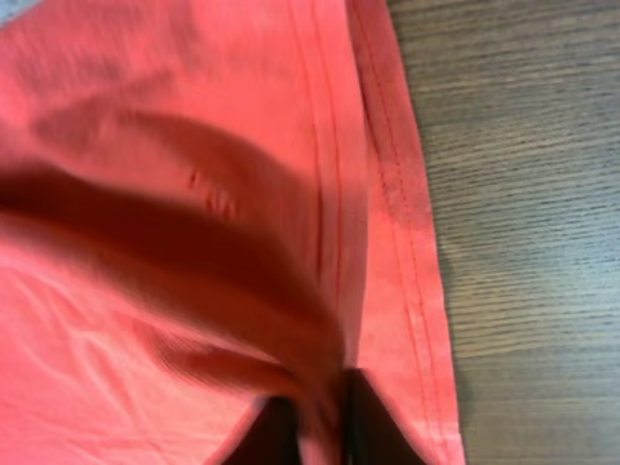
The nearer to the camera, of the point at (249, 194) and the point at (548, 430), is the point at (249, 194).
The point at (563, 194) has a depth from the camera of 5 inches.
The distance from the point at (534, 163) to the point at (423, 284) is 2 inches.
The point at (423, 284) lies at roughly 6 inches from the camera.
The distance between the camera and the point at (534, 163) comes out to 5 inches.
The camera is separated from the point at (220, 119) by 5 inches.
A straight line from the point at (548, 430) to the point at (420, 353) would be 3 inches long.
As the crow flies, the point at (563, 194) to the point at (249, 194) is 4 inches.
